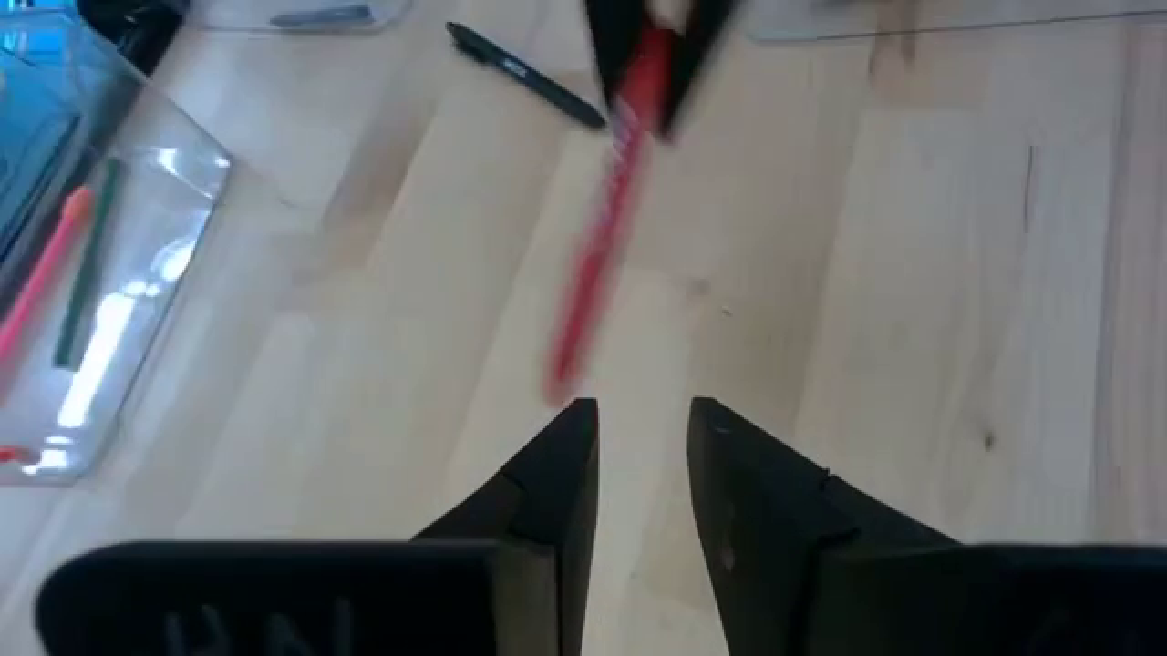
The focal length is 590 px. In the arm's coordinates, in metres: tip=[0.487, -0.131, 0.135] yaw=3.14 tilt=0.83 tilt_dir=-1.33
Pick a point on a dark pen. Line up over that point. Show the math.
Dark pen: pixel (471, 42)
Where the gripper would land: (706, 530)
Error right in the image ≈ -0.111 m
Error up in the image ≈ 0.282 m
Image right, in the arm's axes = (cos(yaw), sin(yaw)) = (cos(3.14), sin(3.14)) = (-1.000, 0.002)
Image up, in the arm's axes = (-sin(yaw), cos(yaw)) = (-0.002, -1.000)
Move = error right × image right + error up × image up = -0.111 × (-1.000, 0.002) + 0.282 × (-0.002, -1.000) = (0.110, -0.282) m
Goal = tip + move = (0.487, -0.131) + (0.110, -0.282) = (0.597, -0.413) m
Distance to move = √(0.110² + (-0.282)²) = 0.303 m
Lined up to begin with (within 0.02 m)? 0.303 ≥ 0.02, so no
